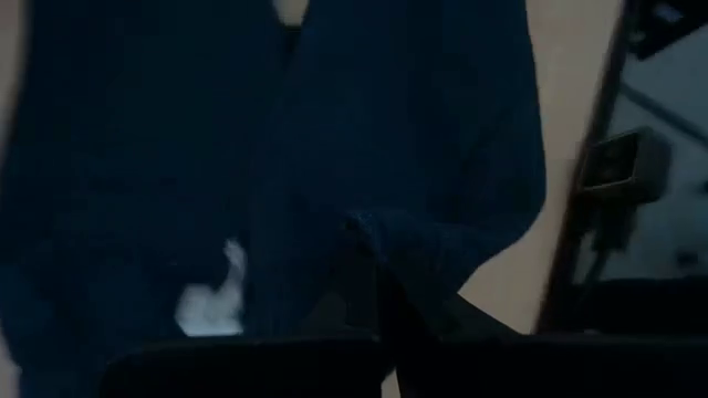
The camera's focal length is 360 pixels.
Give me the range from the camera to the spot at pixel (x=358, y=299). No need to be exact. 7 cm
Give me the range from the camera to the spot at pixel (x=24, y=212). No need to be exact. 18 cm
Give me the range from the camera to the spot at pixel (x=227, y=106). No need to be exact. 21 cm
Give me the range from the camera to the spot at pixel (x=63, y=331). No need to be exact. 17 cm
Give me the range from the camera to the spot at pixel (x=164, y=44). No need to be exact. 21 cm
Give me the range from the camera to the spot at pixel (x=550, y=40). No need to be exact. 31 cm
